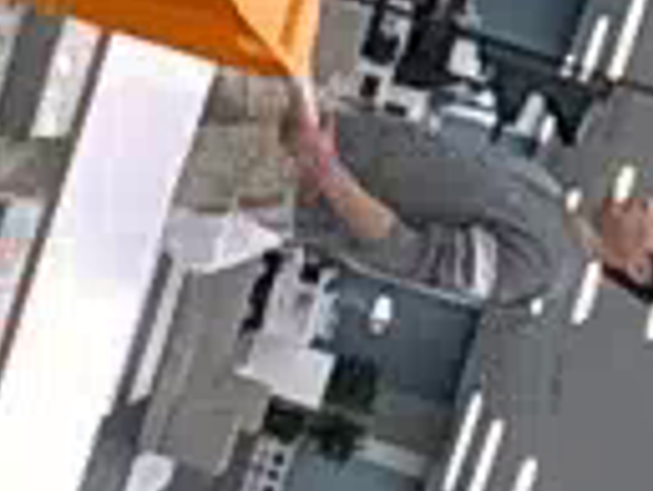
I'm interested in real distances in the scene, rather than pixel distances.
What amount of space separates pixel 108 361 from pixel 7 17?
1.379m

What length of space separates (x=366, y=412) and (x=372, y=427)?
33.4 centimetres

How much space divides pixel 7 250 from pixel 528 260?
66.99 inches

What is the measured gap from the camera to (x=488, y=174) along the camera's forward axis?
7.779 ft

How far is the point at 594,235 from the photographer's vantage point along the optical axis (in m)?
2.462

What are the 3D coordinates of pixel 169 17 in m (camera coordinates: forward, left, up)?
(0.328, 0.048, 0.068)

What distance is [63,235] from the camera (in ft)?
4.167

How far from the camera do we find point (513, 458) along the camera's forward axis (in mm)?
9427

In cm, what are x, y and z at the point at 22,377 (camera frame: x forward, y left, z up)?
(127.0, 36.2, -15.7)

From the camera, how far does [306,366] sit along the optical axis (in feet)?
36.816

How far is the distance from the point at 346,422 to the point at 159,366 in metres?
6.881

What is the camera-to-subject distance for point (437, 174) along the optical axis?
7.717 ft

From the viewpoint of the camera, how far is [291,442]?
13241mm

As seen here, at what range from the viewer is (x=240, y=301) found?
8.081 metres

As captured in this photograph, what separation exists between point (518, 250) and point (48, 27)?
1.512 meters

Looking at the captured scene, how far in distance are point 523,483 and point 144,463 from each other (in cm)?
318.9

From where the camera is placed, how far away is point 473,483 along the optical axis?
11.196m

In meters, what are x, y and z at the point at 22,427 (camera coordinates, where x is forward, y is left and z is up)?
(1.339, 0.382, -0.229)
